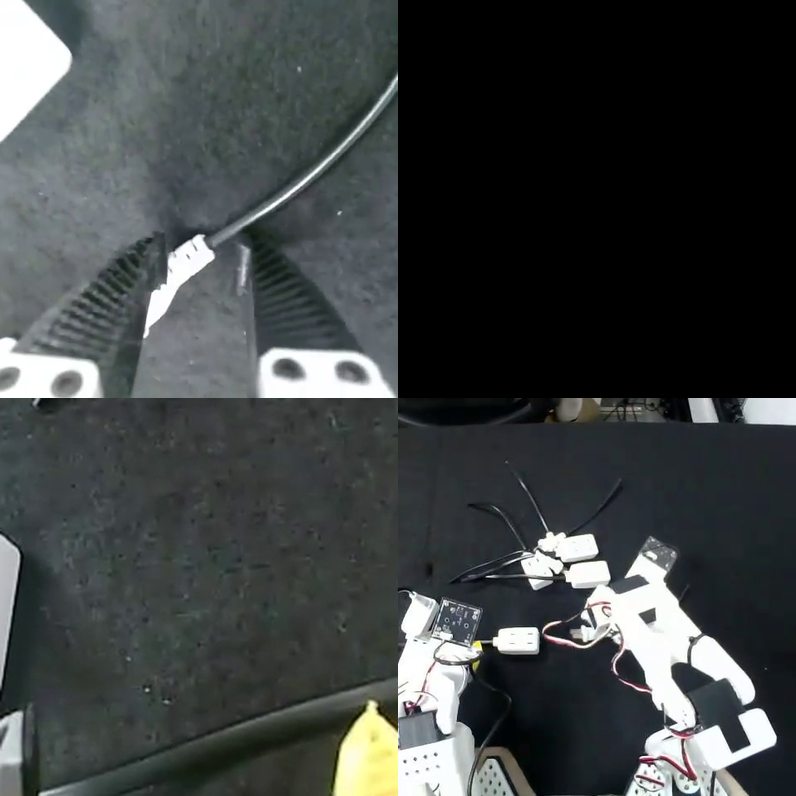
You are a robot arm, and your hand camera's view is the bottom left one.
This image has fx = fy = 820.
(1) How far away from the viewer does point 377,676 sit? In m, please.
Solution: 0.153 m
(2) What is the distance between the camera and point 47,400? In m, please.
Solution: 0.185 m
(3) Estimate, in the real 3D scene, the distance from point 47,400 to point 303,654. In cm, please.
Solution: 8.2 cm
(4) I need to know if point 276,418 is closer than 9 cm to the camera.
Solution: nope
